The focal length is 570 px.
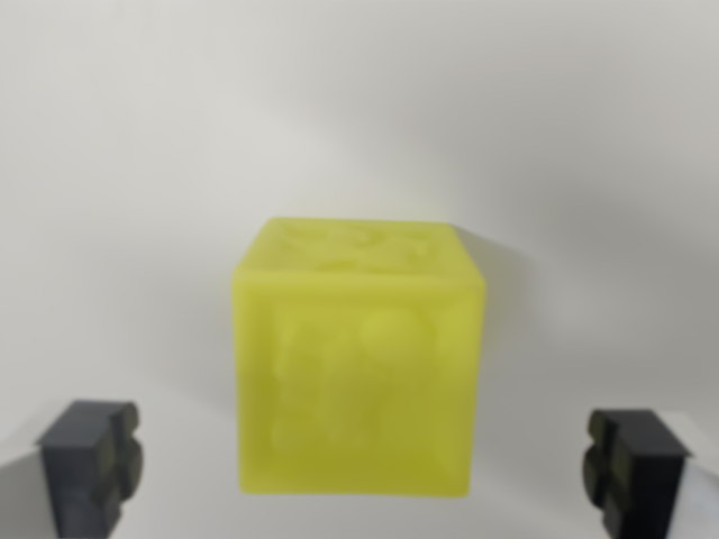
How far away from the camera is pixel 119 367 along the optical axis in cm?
17.8

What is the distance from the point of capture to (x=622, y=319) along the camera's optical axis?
0.574 feet

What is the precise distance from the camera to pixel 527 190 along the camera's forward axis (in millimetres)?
164

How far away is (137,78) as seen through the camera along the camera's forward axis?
15.4cm

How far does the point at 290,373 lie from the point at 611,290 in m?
0.104

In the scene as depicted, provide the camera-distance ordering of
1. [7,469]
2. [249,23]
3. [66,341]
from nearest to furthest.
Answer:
1. [7,469]
2. [249,23]
3. [66,341]

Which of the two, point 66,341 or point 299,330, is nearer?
point 299,330

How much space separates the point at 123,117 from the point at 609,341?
15.7cm

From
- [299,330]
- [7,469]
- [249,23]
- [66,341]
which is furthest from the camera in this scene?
[66,341]

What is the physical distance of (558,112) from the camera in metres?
0.158

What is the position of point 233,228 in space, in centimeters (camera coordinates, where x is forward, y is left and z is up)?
(16.6, 3.9, 1.3)

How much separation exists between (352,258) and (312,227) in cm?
2.9

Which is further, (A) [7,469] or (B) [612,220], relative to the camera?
(B) [612,220]

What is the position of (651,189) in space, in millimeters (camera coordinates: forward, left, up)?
(164, -81, 24)

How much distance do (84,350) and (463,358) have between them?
12.0 centimetres

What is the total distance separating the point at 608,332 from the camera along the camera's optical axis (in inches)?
6.93

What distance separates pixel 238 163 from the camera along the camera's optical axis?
161mm

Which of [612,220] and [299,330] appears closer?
[299,330]

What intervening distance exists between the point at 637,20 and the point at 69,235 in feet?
0.552

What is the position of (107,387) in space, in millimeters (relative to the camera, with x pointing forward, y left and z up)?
(179, 82, -37)

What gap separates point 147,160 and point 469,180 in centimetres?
9.1

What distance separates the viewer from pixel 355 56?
15.4 cm

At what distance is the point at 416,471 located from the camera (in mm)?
130
